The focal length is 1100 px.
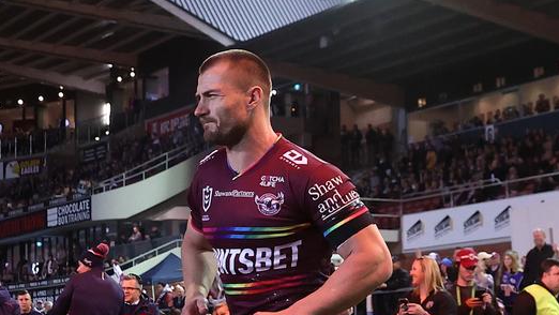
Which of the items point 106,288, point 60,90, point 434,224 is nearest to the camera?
point 106,288

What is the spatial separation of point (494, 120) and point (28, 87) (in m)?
32.9

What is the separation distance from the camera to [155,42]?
153 ft

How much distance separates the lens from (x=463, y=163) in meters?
32.4

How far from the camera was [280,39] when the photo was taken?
34.3 metres

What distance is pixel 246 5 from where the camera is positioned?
40543mm

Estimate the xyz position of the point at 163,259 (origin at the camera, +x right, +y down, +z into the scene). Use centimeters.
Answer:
(-324, 288, 3136)

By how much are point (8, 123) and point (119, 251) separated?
2448 cm

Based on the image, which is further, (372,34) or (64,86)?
(64,86)

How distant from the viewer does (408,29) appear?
109ft

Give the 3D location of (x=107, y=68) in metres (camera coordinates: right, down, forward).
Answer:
(-7.91, -4.10, 52.88)

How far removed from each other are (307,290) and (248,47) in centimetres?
3110

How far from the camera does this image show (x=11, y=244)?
55056 millimetres

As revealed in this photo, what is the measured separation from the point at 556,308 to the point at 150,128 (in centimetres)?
3775

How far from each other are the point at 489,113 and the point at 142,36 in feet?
54.0

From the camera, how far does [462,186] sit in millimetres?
29221

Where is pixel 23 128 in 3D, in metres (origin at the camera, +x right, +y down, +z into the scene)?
(-13.71, -1.51, 61.49)

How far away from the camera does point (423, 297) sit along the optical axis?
9.90 metres

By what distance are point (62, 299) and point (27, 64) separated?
4252cm

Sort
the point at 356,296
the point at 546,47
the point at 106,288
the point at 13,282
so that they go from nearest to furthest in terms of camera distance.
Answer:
the point at 356,296
the point at 106,288
the point at 546,47
the point at 13,282

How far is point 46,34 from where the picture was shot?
4684 centimetres

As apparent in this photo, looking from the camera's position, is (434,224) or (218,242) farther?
(434,224)

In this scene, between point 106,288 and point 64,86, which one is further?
point 64,86
